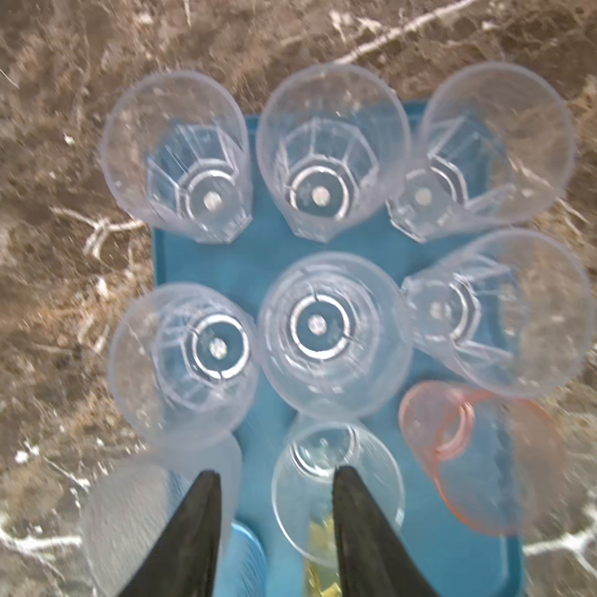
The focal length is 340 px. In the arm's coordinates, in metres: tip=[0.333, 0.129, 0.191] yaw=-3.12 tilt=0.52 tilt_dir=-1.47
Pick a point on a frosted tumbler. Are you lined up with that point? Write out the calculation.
Frosted tumbler: pixel (323, 183)
Where the gripper would land: (284, 407)
Offset right in the picture ~ 0.027 m
Offset up in the picture ~ 0.145 m
Picture right, in the arm's axes = (cos(yaw), sin(yaw)) = (cos(-3.12), sin(-3.12)) = (-1.000, -0.022)
Picture up, in the arm's axes = (-sin(yaw), cos(yaw)) = (0.022, -1.000)
Move = offset right * picture right + offset up * picture up = 0.027 * (-1.000, -0.022) + 0.145 * (0.022, -1.000) = (-0.024, -0.146) m
Goal = tip + move = (0.333, 0.129) + (-0.024, -0.146) = (0.309, -0.017) m
Length of the move = sqrt((-0.024)**2 + (-0.146)**2) = 0.148 m
Lined up (within 0.02 m)? 0.148 >= 0.02, so no
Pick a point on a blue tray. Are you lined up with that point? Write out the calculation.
Blue tray: pixel (472, 564)
Where the gripper would land: (284, 407)
Offset right in the picture ~ 0.146 m
Offset up in the picture ~ -0.135 m
Picture right, in the arm's axes = (cos(yaw), sin(yaw)) = (cos(-3.12), sin(-3.12)) = (-1.000, -0.022)
Picture up, in the arm's axes = (-sin(yaw), cos(yaw)) = (0.022, -1.000)
Move = offset right * picture right + offset up * picture up = 0.146 * (-1.000, -0.022) + (-0.135) * (0.022, -1.000) = (-0.149, 0.132) m
Goal = tip + move = (0.333, 0.129) + (-0.149, 0.132) = (0.184, 0.261) m
Length of the move = sqrt((-0.149)**2 + 0.132**2) = 0.199 m
Lined up (within 0.02 m)? 0.199 >= 0.02, so no
